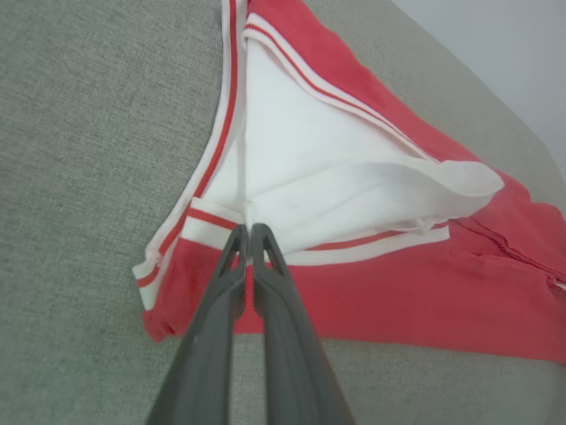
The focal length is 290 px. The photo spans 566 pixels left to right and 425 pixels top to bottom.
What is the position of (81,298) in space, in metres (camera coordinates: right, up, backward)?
(-0.075, -0.032, -0.096)

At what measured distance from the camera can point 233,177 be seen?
13.6cm

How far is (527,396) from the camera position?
0.251 metres

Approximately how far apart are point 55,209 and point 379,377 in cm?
18.5

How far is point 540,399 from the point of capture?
262mm

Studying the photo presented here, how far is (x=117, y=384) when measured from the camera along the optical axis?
0.319 ft

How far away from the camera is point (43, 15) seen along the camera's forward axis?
10.9cm

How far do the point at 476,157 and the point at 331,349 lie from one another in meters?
0.224

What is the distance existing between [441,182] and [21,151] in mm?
192

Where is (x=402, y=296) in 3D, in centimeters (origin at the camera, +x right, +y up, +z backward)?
(7.4, -5.2, -18.3)

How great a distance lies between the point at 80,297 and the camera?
0.314ft

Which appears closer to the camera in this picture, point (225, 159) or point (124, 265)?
point (124, 265)

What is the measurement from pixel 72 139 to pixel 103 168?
0.016 meters

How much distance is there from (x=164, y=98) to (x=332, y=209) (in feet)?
0.321

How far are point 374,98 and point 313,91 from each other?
5.6 cm

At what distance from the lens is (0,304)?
0.082m

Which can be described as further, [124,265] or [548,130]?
[548,130]

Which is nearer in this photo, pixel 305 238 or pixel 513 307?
pixel 305 238

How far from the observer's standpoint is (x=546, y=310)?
0.277 meters

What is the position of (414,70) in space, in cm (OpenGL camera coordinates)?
(12.4, 13.5, -28.8)

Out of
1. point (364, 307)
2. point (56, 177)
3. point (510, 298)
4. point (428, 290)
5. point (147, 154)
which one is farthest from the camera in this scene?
point (510, 298)

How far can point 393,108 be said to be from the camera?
0.223m

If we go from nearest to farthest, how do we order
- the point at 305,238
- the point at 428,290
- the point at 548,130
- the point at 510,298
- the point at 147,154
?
1. the point at 147,154
2. the point at 305,238
3. the point at 428,290
4. the point at 510,298
5. the point at 548,130
